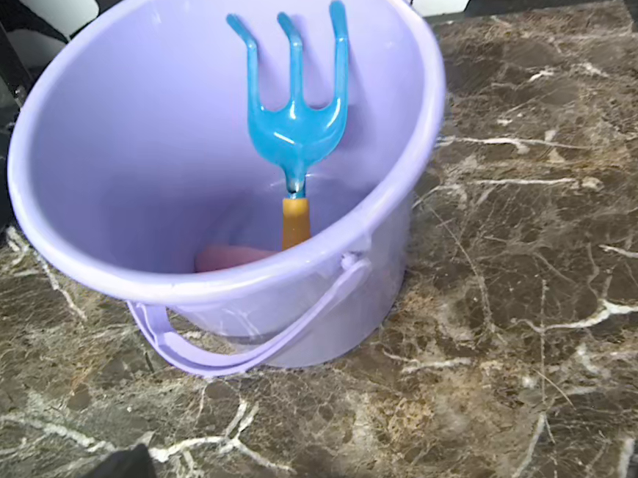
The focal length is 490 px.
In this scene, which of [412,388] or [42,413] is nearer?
[412,388]

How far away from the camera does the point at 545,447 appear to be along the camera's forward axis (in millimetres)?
307

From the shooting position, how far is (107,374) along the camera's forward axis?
390mm

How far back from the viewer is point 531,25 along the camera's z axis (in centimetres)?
47.8

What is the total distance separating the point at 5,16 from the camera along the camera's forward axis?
561mm

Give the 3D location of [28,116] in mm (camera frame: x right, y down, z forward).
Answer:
(-141, -58, 262)

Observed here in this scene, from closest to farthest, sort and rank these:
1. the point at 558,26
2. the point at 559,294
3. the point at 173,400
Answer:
the point at 559,294 → the point at 173,400 → the point at 558,26

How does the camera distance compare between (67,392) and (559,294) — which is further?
(67,392)

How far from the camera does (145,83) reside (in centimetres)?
31.6

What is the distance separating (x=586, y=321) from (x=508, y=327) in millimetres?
56

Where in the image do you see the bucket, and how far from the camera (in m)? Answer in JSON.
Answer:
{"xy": [117, 130], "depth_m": 0.310}

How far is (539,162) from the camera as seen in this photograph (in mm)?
401

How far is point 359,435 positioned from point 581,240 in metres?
0.213

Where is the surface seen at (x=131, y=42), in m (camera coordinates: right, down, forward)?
(-0.108, -0.110, 0.301)

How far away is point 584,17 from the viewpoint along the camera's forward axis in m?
0.469

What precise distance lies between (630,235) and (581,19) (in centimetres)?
24.5

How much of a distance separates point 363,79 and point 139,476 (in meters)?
0.262

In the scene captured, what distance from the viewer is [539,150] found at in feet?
1.332

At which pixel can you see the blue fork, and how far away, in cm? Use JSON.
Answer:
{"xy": [297, 108], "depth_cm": 32.2}
